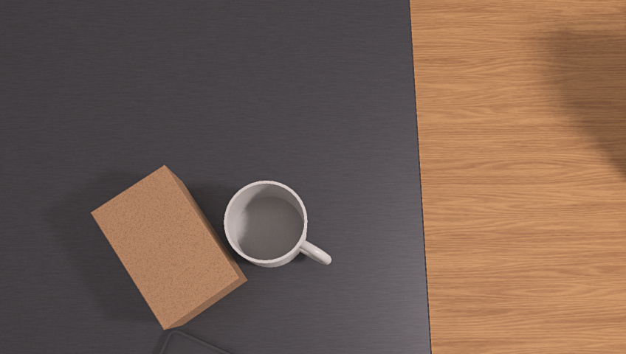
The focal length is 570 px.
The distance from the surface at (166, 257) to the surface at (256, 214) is 13 cm.
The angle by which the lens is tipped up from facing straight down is 12 degrees.
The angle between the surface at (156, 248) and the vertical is 90 degrees.
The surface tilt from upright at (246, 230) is 90 degrees.
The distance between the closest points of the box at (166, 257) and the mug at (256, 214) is 1 cm.
